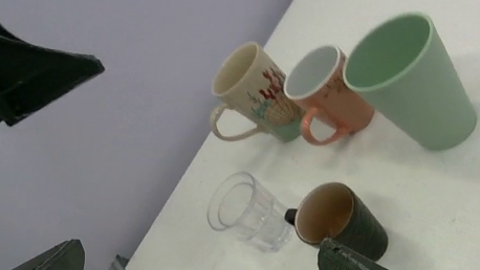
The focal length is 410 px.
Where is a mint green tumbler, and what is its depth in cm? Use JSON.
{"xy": [405, 54], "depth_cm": 41.3}
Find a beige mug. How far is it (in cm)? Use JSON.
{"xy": [248, 83], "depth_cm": 55.2}
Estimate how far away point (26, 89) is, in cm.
33.7
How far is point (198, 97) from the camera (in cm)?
87.6
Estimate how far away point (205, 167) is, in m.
0.80
